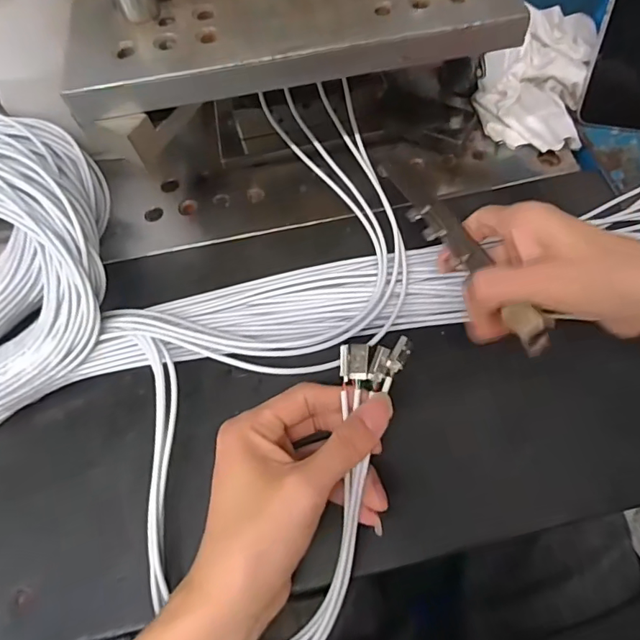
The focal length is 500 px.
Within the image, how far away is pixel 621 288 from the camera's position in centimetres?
24.8

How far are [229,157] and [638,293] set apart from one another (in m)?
0.353

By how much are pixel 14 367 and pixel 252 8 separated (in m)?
0.285

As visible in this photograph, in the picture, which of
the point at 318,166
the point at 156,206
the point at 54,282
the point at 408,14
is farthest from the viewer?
the point at 156,206

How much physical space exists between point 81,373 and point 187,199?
0.565ft

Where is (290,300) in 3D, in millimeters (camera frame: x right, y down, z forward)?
(-21, -18, 386)

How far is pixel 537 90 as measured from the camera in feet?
1.424

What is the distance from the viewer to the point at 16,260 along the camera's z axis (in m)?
0.374

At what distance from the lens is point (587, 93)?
0.421 meters

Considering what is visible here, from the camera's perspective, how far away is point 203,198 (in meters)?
0.447

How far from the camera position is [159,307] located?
15.10 inches

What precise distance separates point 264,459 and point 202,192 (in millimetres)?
264

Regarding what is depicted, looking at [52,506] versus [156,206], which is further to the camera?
[156,206]

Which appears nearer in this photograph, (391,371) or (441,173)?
(391,371)

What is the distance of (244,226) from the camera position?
430 mm

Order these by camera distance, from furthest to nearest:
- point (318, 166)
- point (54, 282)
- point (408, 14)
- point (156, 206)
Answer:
point (156, 206) > point (318, 166) > point (54, 282) > point (408, 14)

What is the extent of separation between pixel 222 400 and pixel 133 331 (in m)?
0.079

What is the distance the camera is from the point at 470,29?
27.4cm

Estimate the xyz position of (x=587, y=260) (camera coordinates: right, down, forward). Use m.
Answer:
(0.145, -0.034, 0.257)

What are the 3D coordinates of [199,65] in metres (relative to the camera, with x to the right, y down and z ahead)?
(-0.071, -0.154, 0.286)

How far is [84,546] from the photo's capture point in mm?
346

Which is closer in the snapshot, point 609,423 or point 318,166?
point 609,423

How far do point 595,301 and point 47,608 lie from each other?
14.34 inches
